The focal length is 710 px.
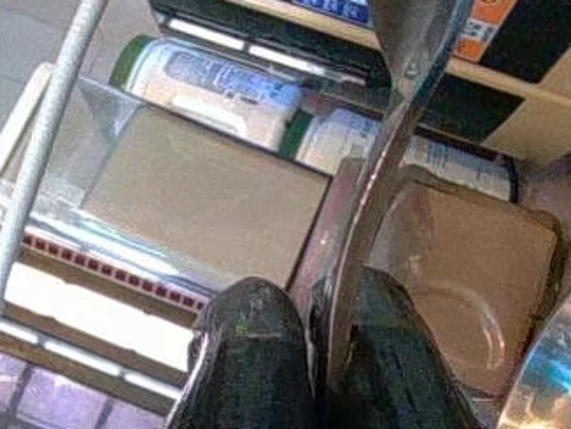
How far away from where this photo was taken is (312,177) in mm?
439

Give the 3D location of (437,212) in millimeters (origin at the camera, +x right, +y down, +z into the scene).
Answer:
(86, 0, 404)

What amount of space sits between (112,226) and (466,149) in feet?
0.883

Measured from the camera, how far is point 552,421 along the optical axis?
0.983 ft

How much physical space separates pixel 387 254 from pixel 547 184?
0.474 ft

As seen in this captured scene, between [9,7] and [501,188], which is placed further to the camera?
[9,7]

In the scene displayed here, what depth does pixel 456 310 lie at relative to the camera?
0.393 meters

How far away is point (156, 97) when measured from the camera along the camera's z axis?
59.0cm

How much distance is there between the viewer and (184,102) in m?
0.590

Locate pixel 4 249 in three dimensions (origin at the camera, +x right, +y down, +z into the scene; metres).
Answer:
(-0.158, 0.020, 0.384)

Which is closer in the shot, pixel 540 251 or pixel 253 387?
pixel 253 387

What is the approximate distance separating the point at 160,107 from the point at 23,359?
1.988ft

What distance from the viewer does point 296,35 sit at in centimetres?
40.8

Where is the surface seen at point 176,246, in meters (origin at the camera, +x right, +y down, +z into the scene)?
(-0.069, 0.020, 0.434)

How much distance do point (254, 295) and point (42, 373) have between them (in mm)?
925

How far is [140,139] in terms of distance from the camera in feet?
1.454

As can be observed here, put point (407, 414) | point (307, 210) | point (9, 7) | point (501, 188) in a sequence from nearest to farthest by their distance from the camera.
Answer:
1. point (407, 414)
2. point (307, 210)
3. point (501, 188)
4. point (9, 7)

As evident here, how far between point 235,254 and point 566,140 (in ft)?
0.655

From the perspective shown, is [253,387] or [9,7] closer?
[253,387]

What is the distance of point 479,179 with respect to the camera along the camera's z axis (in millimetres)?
529

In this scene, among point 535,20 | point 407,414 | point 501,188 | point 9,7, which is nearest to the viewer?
point 407,414

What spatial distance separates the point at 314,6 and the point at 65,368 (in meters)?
0.706

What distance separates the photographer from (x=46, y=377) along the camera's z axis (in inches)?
36.26
